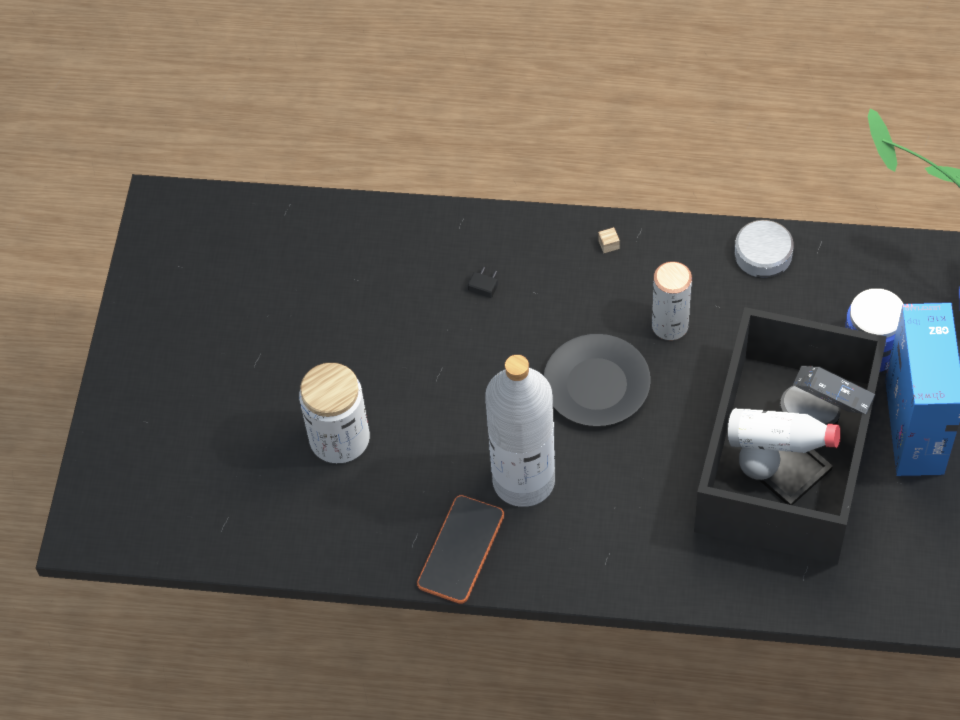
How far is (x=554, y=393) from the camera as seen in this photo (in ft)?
10.072

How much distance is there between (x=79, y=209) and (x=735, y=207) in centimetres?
123.6

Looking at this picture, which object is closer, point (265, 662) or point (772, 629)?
point (772, 629)

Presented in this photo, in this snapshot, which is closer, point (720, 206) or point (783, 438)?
point (783, 438)

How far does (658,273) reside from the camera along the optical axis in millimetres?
3024

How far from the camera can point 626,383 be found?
308.4cm

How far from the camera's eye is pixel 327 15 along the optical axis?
428.7 cm

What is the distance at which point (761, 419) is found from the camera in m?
2.909

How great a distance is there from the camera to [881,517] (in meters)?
2.960

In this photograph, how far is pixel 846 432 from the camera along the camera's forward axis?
3027mm

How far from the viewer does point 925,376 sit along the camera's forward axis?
284.1 centimetres

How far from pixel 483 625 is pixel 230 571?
0.732 m

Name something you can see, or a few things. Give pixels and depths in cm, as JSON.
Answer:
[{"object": "charger", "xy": [483, 283], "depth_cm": 316.7}, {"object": "phone", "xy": [460, 549], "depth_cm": 295.5}]

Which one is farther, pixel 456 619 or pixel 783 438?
pixel 456 619

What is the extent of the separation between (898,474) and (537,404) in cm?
55.4

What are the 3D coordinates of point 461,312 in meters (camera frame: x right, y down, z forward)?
(-0.027, -0.070, 3.164)

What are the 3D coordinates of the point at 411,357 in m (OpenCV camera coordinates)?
(-0.100, -0.004, 3.128)

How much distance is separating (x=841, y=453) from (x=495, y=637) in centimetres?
81.2
